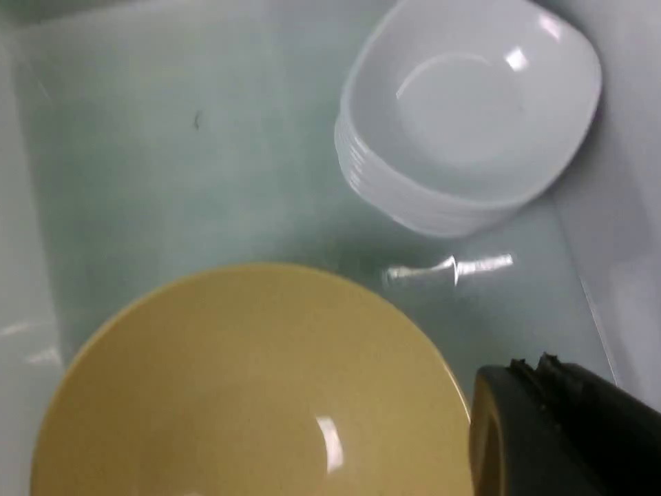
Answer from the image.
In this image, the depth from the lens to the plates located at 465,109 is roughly 0.356 m.
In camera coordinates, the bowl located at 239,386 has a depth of 0.356 m.
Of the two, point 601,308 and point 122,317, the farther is point 601,308.
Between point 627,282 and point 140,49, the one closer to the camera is point 627,282.
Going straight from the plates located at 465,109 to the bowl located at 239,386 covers 0.203 m.
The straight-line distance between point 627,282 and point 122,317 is 0.284 m.
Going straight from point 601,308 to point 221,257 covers 0.244 m.
